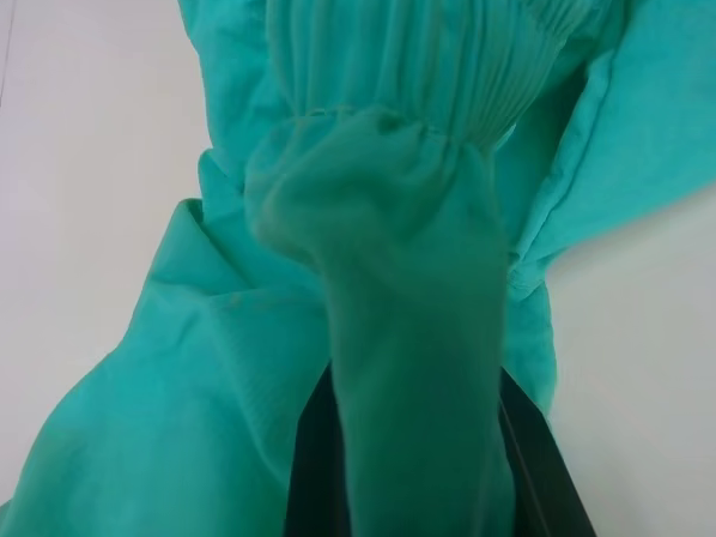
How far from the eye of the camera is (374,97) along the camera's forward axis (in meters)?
0.078

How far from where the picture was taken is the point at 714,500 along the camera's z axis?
11.4 cm

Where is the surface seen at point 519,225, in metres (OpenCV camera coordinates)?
(0.037, -0.010, 0.109)

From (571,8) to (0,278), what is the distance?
0.974ft

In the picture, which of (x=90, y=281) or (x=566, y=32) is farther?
(x=90, y=281)

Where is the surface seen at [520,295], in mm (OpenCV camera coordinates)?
(40, 7, 117)

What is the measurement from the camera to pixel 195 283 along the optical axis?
137mm

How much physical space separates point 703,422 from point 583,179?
74 mm

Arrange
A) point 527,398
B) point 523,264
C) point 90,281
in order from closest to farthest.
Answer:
point 527,398 → point 523,264 → point 90,281

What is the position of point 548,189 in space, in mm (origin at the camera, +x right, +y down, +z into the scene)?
(42, -17, 103)

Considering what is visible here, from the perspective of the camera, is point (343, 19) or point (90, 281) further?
point (90, 281)

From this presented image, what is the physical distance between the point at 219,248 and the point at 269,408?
2.47 inches

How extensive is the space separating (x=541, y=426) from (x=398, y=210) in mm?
39

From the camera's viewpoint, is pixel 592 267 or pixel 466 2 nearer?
pixel 466 2

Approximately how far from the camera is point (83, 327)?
0.225m

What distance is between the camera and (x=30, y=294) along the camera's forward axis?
0.246 meters

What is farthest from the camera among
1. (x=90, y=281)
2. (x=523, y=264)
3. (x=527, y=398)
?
(x=90, y=281)

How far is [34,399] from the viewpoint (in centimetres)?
22.5

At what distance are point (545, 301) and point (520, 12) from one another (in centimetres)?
7.4

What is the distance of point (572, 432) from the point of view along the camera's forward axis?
12.7 cm

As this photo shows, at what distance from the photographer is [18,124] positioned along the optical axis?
296 millimetres

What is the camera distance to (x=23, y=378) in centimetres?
23.2
